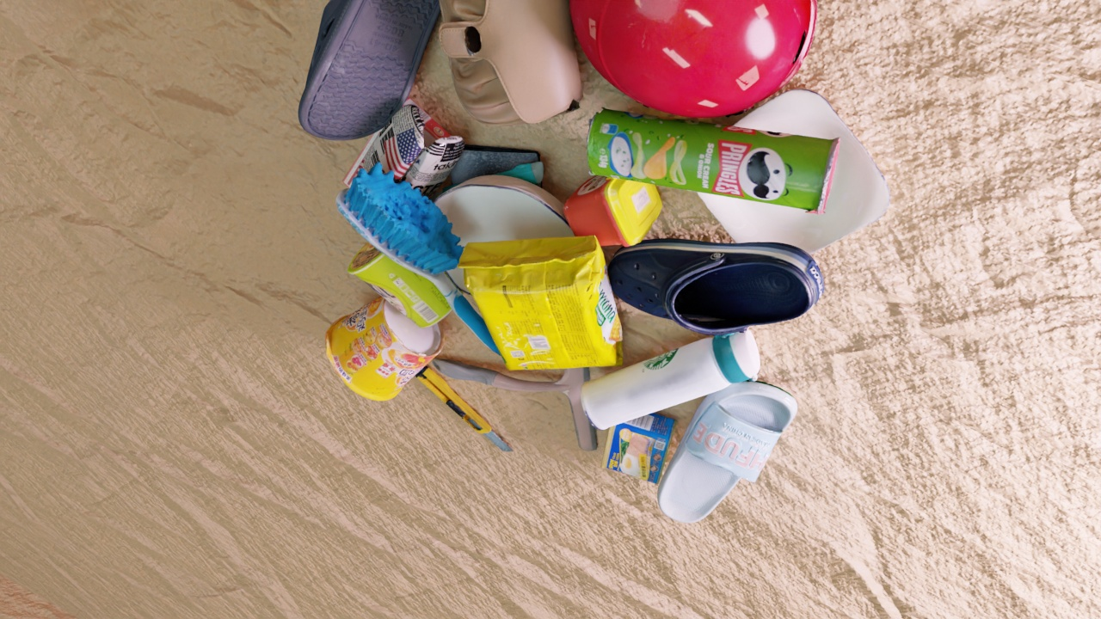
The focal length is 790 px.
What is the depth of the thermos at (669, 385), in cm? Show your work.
Opposite edges: (582, 408), (758, 349)
Actual size across the view: about 22.8 cm
Size in the image = sqrt((758 - 582)^2 + (408 - 349)^2) = 186 px
Distance = focal length * actual size / size in the image = 790 * 22.8 / 186 = 96.8 cm
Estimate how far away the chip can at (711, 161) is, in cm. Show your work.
Opposite edges: (587, 145), (832, 177)
Actual size across the view: about 24.1 cm
Size in the image = sqrt((832 - 587)^2 + (177 - 145)^2) = 247 px
Distance = focal length * actual size / size in the image = 790 * 24.1 / 247 = 77.1 cm
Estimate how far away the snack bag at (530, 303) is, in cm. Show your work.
Opposite edges: (466, 291), (612, 291)
Actual size across the view: about 17.1 cm
Size in the image = 612 - 466 = 146 px
Distance = focal length * actual size / size in the image = 790 * 17.1 / 146 = 92.5 cm
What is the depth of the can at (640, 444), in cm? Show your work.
Opposite edges: (655, 413), (638, 479)
Actual size across the view: about 9.2 cm
Size in the image = sqrt((655 - 638)^2 + (479 - 413)^2) = 68 px
Distance = focal length * actual size / size in the image = 790 * 9.2 / 68 = 106.9 cm
